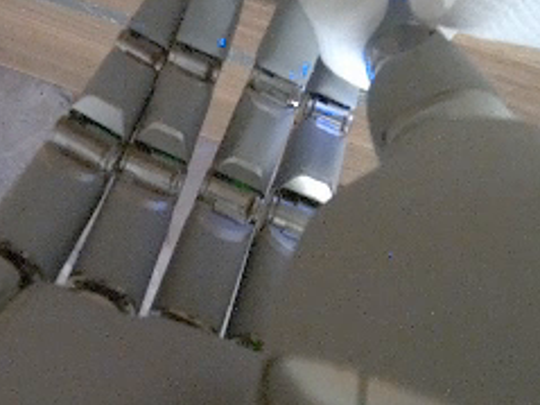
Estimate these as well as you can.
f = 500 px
[INFO] sensor-to-point at 125,55 distance: 0.118 m
[INFO] depth gap the point at 10,91 vs the point at 312,96: 0.353 m
[INFO] front-most of the point at 3,367, the point at 82,62: the point at 3,367
[INFO] the point at 3,376 depth value: 0.056 m
[INFO] the point at 14,1 distance to camera: 0.262 m
